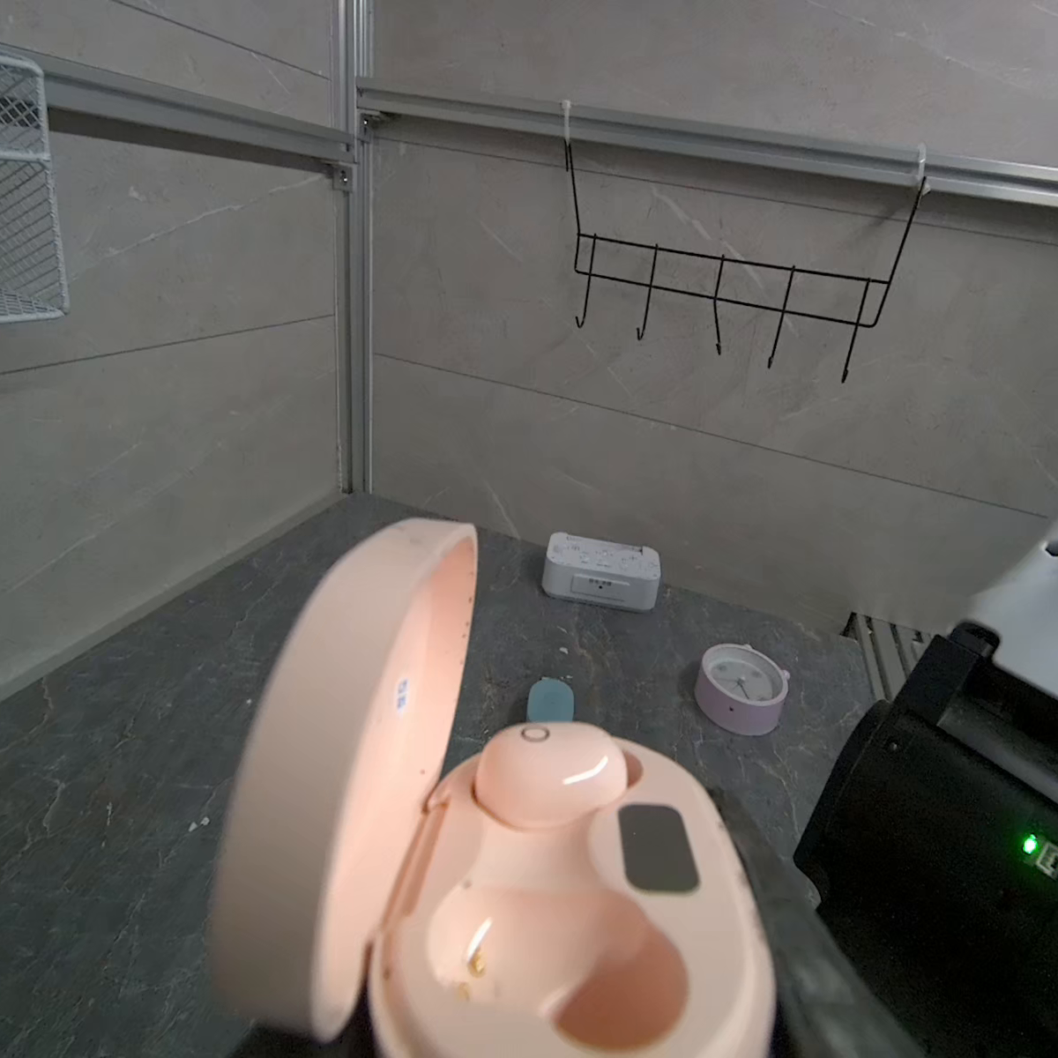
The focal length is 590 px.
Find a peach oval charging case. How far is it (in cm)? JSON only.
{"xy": [553, 935], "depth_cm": 6.4}
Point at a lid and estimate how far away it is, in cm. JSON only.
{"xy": [346, 743], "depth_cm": 5.7}
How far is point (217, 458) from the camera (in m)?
0.664
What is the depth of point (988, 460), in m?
0.680
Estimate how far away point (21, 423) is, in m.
0.470
